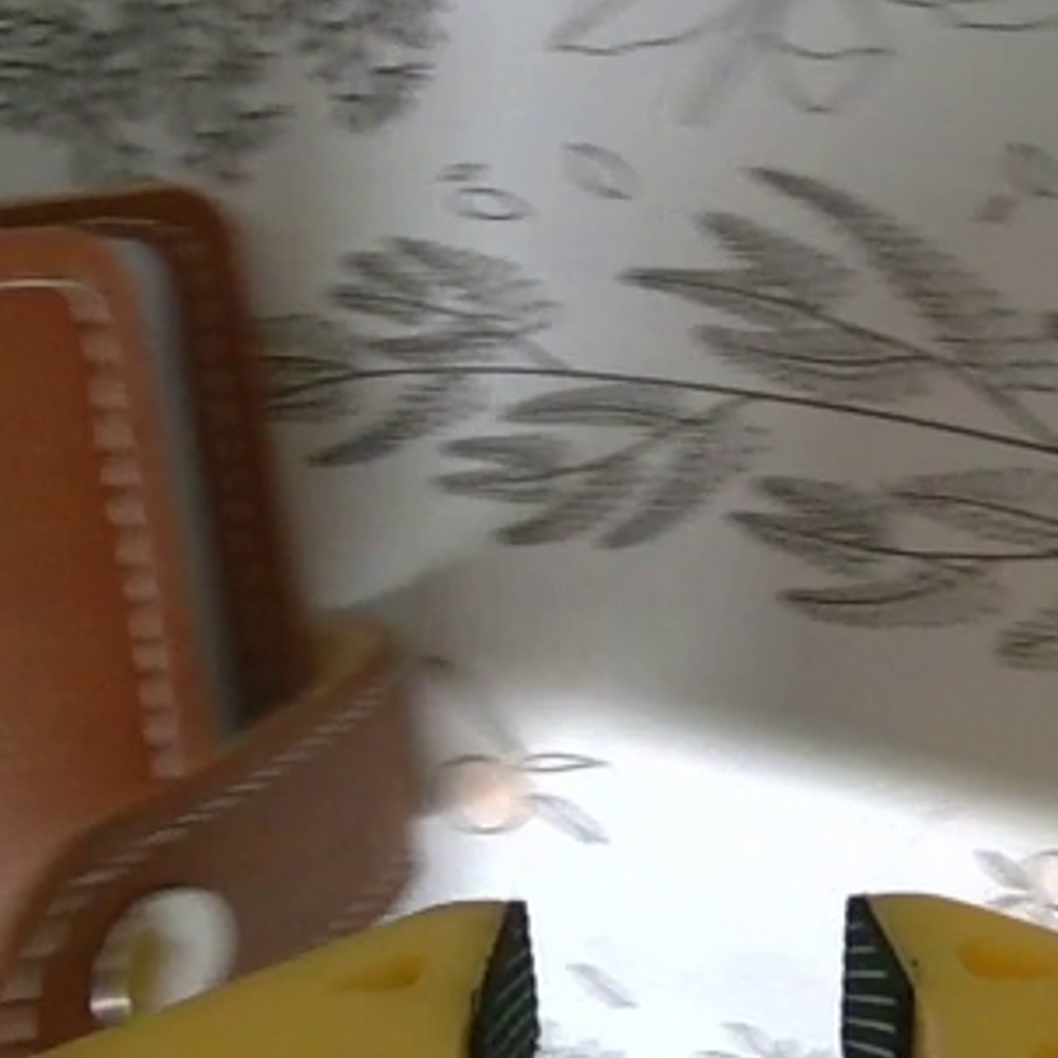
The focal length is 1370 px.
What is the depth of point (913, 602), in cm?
11.4
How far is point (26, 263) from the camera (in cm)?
10.0
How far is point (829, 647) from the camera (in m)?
0.116
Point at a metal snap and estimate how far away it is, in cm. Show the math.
Pixel: (169, 948)
Edges: (92, 975), (232, 922)
Apparent span = sqrt((232 - 92)^2 + (975 - 922)^2) = 150 px
Physical span: about 1.1 cm
Depth = focal length * physical span / apparent span = 1370 * 1.1 / 150 = 10.0 cm
